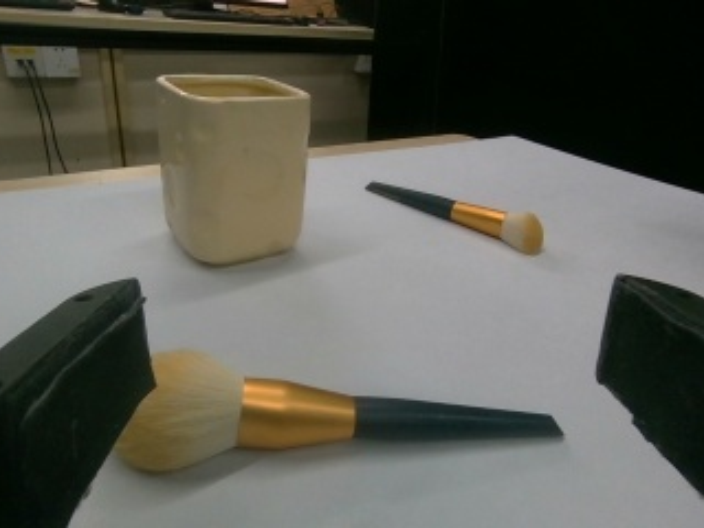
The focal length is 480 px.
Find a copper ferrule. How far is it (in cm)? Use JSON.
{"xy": [298, 414], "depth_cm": 18.5}
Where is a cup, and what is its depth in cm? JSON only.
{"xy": [234, 117], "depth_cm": 26.9}
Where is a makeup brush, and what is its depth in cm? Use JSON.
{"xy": [210, 412], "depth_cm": 17.4}
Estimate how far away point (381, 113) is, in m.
1.52
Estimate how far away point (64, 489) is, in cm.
6.6
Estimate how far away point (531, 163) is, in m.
0.62
